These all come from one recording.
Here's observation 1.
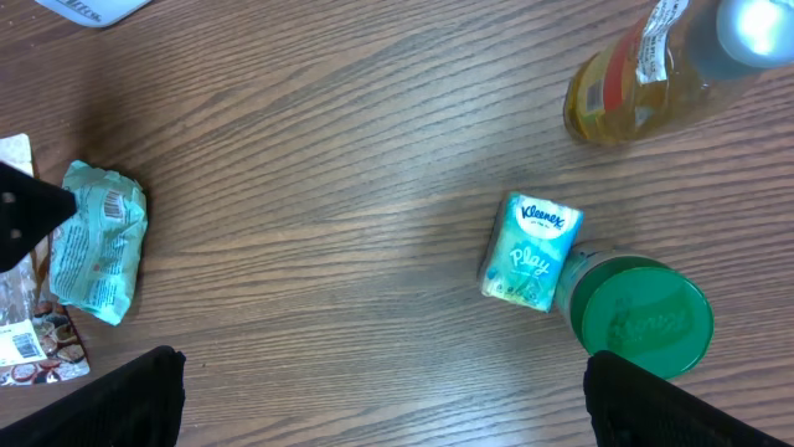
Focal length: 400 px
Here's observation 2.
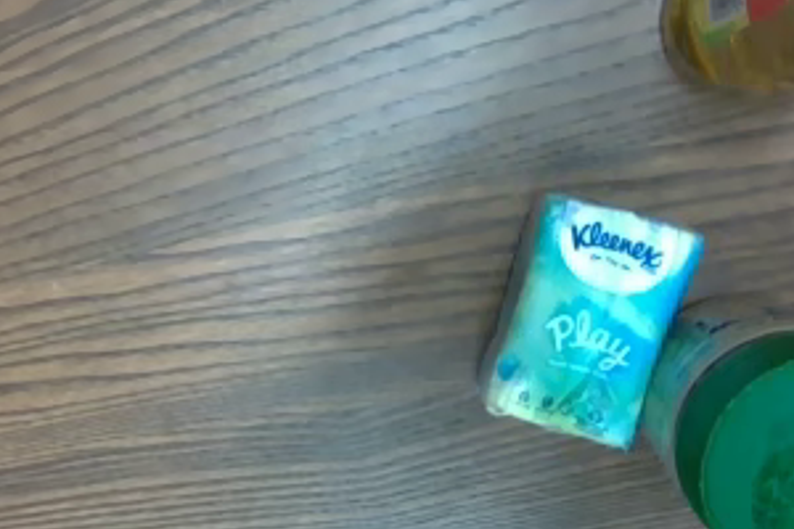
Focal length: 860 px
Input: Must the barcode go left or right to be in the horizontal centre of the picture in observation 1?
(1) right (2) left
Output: 1
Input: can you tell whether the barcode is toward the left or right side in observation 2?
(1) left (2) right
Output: 2
